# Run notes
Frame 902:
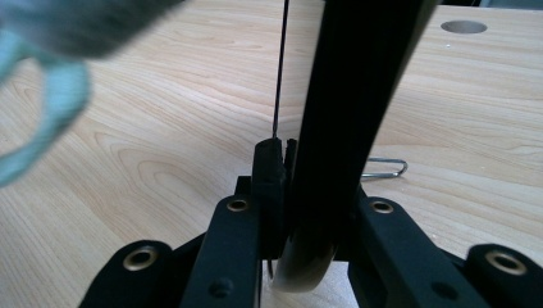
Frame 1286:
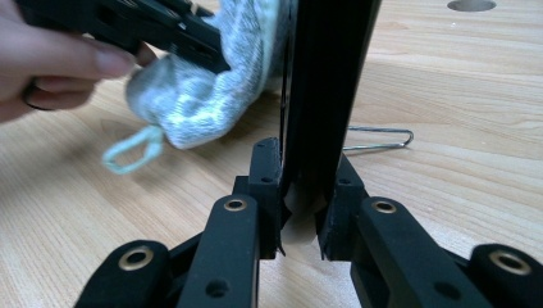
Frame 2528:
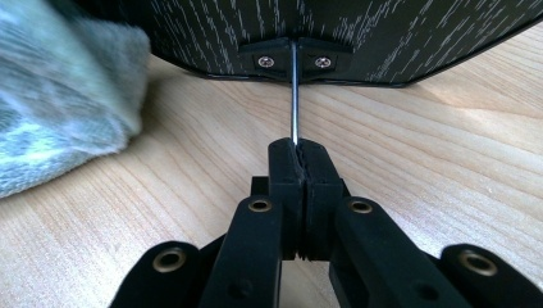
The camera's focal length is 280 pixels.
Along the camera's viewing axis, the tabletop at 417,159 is 117 millimeters out.
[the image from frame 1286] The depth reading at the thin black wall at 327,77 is 58 millimeters.
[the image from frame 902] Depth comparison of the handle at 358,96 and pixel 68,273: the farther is pixel 68,273.
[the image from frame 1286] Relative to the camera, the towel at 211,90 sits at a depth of 165 millimeters.
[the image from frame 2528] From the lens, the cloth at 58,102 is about 94 millimeters away.
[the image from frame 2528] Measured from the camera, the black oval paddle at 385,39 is 104 millimeters away.
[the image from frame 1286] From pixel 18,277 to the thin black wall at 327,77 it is 196 millimeters.
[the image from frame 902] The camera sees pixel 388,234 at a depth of 64 millimeters.
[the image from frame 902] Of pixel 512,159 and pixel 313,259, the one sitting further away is pixel 512,159.
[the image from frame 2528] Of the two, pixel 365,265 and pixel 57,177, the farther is pixel 57,177.
